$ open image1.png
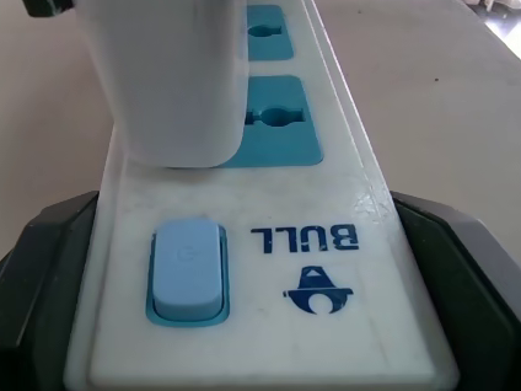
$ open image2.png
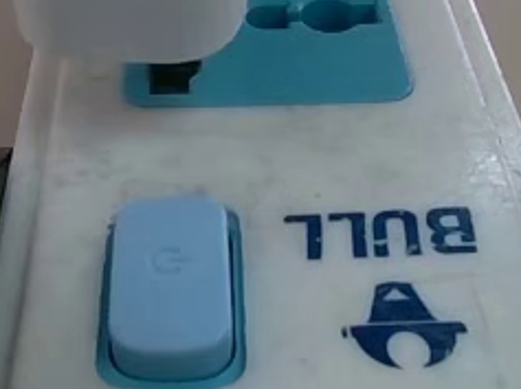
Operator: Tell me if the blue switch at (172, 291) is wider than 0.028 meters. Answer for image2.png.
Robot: No.
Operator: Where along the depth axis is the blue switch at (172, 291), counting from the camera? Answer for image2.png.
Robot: 0.076 meters.
